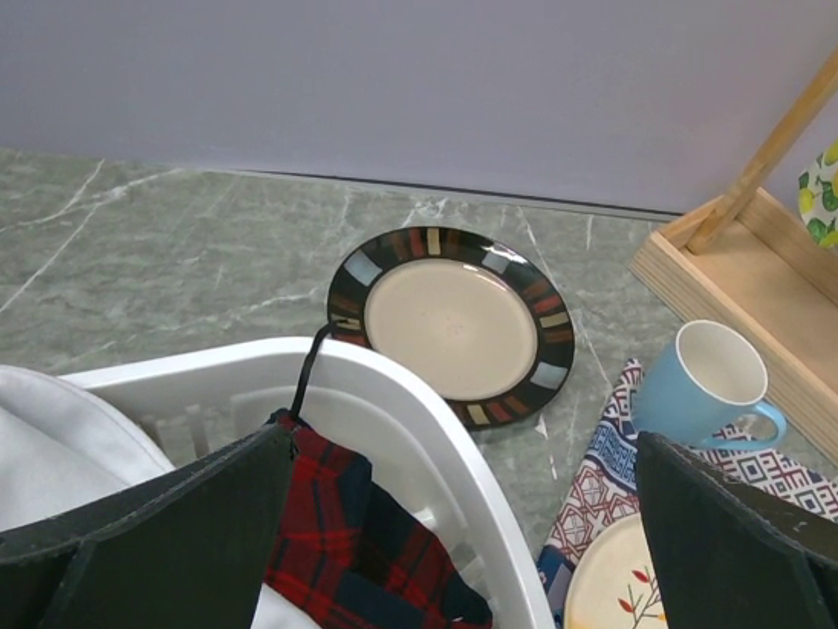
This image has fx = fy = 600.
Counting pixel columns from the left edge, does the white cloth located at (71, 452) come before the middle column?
yes

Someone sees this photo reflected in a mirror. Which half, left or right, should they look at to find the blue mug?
left

